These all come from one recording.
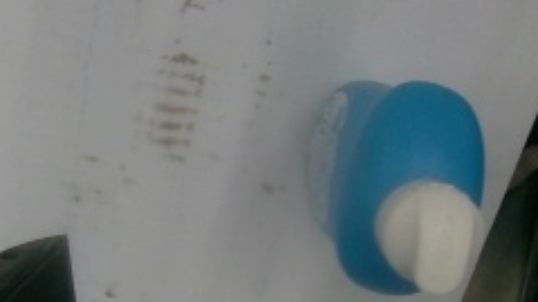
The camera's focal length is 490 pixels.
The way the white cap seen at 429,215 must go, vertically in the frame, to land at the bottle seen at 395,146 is up.
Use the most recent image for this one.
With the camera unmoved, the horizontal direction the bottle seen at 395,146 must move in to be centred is left.
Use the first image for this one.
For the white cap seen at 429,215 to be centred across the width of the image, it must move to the left.
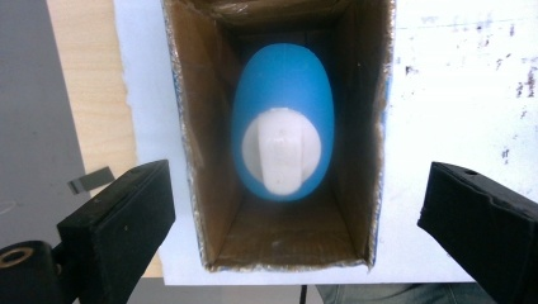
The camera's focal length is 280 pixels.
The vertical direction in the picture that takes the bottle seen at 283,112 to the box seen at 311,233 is down.
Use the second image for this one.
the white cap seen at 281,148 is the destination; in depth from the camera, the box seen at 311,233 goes closer
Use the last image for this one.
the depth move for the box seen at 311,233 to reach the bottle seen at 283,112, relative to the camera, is closer
